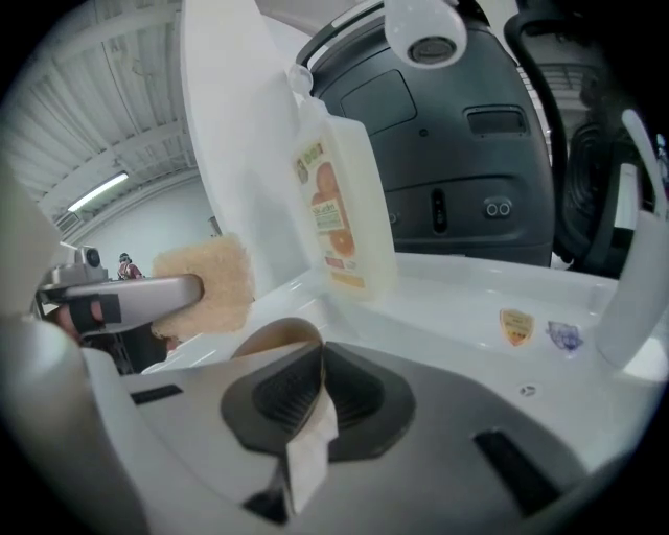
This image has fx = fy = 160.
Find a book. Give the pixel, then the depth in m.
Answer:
There isn't a book in this view.
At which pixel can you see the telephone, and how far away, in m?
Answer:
This photo doesn't show any telephone.
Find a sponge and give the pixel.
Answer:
206,284
